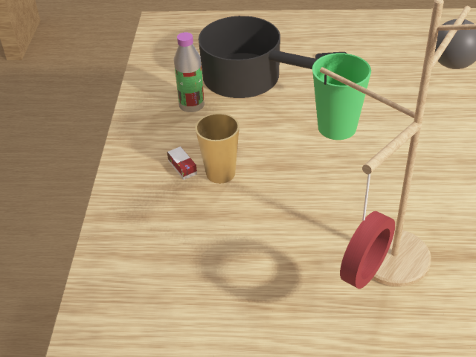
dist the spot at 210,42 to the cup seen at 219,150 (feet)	1.3
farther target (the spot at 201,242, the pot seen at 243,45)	pot seen at 243,45
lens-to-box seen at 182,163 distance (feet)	4.2
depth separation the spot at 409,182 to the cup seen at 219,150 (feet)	0.7
